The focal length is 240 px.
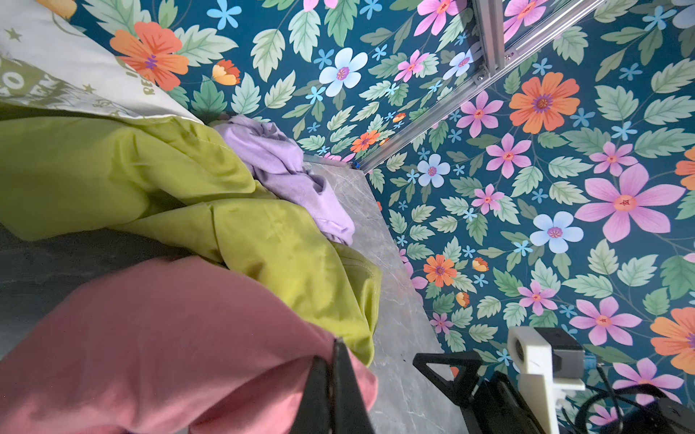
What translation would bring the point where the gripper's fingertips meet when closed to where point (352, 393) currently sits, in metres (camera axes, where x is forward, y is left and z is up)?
(-0.027, -0.006, 0.006)

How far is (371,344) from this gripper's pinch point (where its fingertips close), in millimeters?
180

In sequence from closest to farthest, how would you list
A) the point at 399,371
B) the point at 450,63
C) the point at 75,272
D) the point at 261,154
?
the point at 75,272 → the point at 261,154 → the point at 399,371 → the point at 450,63

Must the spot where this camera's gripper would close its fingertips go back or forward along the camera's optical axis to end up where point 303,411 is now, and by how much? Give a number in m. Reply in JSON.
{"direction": "back", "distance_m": 0.031}

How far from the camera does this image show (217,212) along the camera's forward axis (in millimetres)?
189

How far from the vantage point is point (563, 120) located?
52.1 cm

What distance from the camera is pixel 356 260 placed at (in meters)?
0.32

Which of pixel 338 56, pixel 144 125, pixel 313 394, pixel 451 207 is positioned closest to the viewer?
pixel 313 394

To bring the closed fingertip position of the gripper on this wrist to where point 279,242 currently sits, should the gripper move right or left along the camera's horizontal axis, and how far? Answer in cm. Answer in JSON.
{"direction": "left", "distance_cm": 5.0}

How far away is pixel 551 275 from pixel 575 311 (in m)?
0.08

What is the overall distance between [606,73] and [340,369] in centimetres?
74.1

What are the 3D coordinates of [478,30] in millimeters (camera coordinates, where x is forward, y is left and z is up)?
(434, -258, 317)

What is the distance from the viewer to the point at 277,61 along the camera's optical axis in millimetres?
339

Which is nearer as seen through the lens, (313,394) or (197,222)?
(313,394)

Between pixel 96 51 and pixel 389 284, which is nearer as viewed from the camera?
pixel 96 51

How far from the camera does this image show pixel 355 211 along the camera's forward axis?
614 millimetres

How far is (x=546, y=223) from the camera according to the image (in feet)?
1.82

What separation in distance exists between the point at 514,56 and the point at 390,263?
52.3 centimetres

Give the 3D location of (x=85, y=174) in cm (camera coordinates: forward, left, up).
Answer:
(16.1, 16.6, 2.8)

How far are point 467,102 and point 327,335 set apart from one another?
712 millimetres

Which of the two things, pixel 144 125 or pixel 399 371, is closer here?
pixel 144 125

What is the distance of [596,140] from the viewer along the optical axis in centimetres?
49.5

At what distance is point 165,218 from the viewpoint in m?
0.18

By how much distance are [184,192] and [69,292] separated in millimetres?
131

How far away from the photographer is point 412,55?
44.1cm

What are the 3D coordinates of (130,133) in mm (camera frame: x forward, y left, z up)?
(170, 144, 57)

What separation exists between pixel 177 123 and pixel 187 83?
164 millimetres
